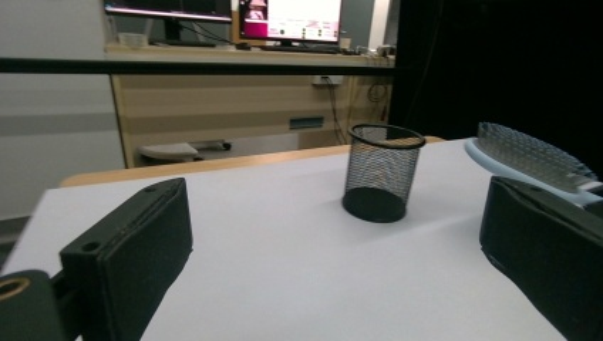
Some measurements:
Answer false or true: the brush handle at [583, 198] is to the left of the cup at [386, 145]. false
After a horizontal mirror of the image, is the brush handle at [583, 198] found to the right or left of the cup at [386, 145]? left
